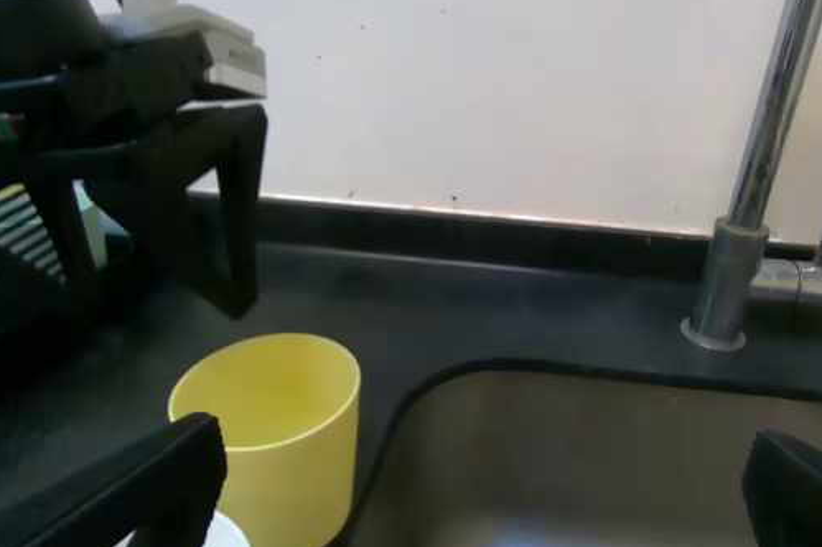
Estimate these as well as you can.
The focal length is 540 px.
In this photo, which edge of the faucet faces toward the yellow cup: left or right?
Left

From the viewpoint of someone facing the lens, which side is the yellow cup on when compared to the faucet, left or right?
Right

